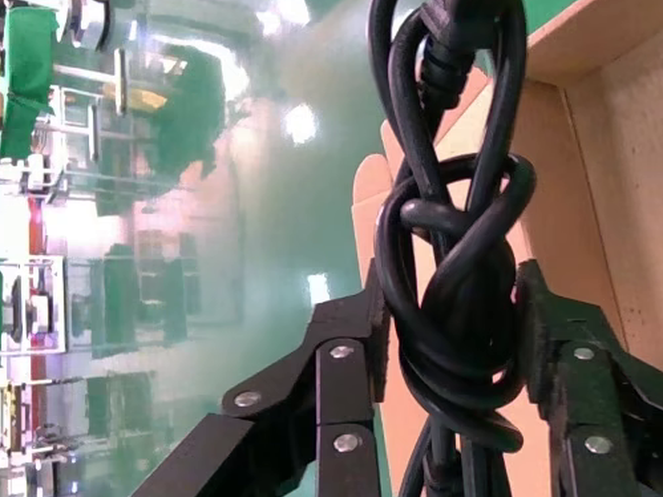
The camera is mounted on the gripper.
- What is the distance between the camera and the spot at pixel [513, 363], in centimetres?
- It's 14.1 centimetres away.
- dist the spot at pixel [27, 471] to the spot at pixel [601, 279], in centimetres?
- That's roughly 649.0 centimetres.
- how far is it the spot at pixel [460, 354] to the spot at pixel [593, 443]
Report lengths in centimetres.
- It's about 4.9 centimetres.
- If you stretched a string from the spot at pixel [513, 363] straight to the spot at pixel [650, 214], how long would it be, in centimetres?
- About 17.8 centimetres.
